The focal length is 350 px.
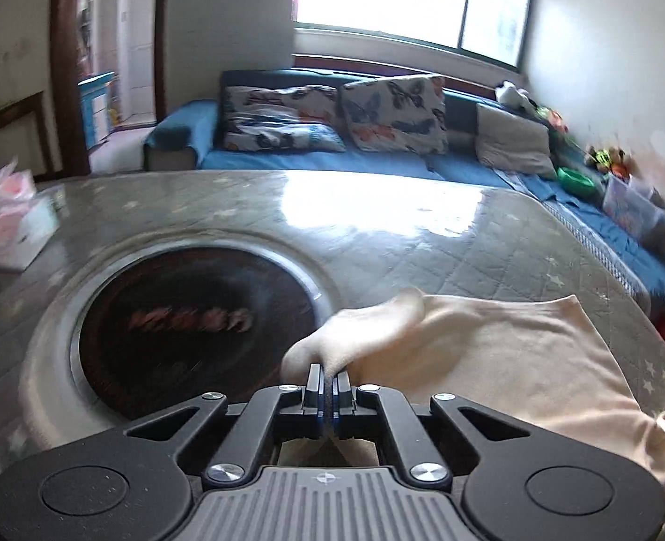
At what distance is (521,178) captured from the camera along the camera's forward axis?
178.6 centimetres

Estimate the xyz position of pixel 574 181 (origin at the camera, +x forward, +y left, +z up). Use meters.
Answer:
(1.676, -1.455, 0.553)

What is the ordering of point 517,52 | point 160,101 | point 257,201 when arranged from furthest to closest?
point 517,52
point 160,101
point 257,201

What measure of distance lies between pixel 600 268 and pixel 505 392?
0.380 meters

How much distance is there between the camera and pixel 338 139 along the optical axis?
1696 mm

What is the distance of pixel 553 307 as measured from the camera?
333 mm

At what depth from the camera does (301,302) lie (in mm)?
317

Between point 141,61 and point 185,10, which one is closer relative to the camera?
point 185,10

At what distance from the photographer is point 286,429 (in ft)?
0.320

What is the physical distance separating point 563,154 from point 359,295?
2.456m

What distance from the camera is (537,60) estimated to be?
7.174ft

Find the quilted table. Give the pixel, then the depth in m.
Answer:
(372,239), 0.417 m

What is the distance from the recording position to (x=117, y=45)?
269.7 cm

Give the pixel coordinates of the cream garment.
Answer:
(504, 352)

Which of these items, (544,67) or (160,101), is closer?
(160,101)

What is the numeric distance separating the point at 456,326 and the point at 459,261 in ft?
0.472

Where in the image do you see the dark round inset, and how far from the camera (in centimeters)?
(195, 319), 28.5 centimeters

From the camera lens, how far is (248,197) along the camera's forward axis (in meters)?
0.470

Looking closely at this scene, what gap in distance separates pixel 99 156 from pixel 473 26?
3323 mm

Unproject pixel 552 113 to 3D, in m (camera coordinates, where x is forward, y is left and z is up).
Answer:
(2.037, -1.651, 1.202)
